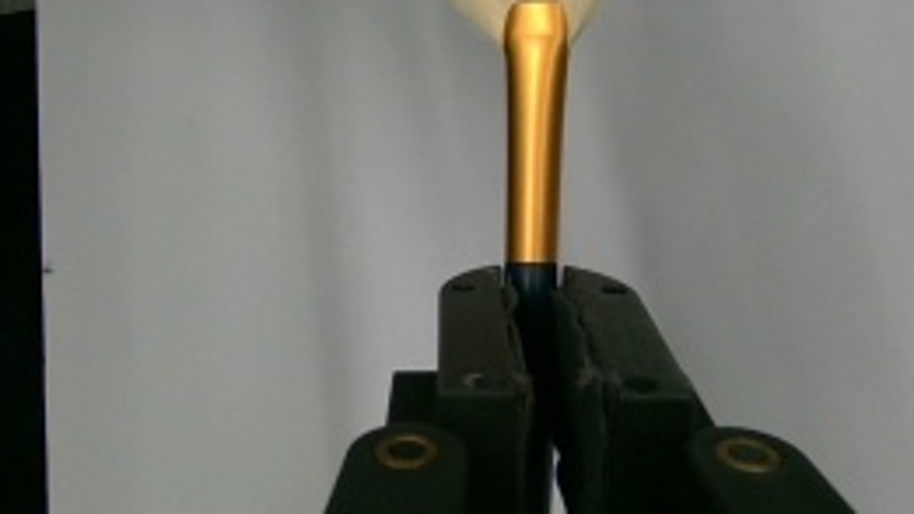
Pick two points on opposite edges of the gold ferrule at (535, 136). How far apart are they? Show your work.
Physical size ≈ 2.8 cm
Opposite edges: (535, 1), (535, 260)
Apparent size = 260 − 1 = 259 px
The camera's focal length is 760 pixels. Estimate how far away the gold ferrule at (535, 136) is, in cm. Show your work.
Depth = focal length × physical size ÷ apparent size = 760 × 2.8 ÷ 259 = 8.2 cm
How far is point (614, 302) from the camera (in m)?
0.087
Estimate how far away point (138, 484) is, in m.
0.196
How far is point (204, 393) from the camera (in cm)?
20.2
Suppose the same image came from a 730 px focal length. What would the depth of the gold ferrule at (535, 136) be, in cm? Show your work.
Depth = focal length × physical size ÷ apparent size = 730 × 2.8 ÷ 259 = 7.9 cm
